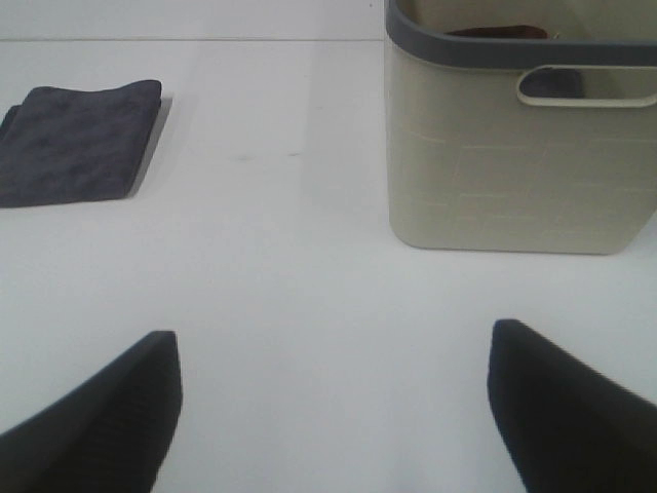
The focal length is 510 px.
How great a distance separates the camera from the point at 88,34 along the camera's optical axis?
2.366 feet

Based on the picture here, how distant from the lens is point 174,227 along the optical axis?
0.490 meters

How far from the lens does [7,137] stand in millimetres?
546

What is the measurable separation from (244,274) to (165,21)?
0.474m

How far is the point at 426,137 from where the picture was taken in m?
0.361

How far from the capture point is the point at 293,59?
67.4cm

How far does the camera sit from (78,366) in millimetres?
399

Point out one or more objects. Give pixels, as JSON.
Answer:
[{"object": "beige basket", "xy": [498, 33]}]

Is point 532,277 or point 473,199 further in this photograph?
point 532,277

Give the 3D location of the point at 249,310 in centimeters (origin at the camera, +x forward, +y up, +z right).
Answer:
(42.8, -6.8, -6.6)

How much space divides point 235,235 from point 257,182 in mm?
72

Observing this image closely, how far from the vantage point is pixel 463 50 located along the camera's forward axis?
304 mm

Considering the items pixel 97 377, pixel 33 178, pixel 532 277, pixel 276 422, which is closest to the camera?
pixel 97 377

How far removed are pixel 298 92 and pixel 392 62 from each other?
298 mm

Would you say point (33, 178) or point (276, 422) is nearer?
point (276, 422)

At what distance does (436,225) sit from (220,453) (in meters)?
0.242

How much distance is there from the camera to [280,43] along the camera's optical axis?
0.699 metres

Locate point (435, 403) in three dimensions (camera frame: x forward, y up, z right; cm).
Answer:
(37.5, -12.7, 7.8)
